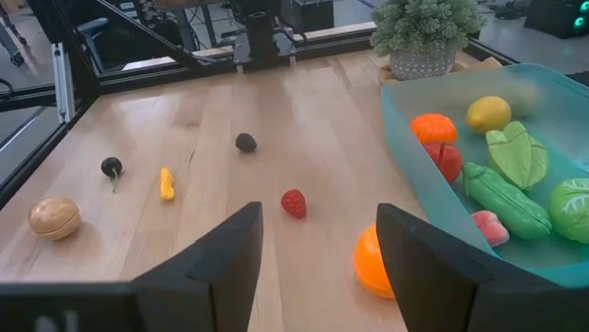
1. what is distance of pixel <428, 165> to the camera
26.3 cm.
2. Between pixel <53, 290> and pixel <224, 203>, which is at greater depth?
Pixel <224, 203>.
3. So which is further, pixel <126, 71> or pixel <575, 160>?
Pixel <126, 71>.
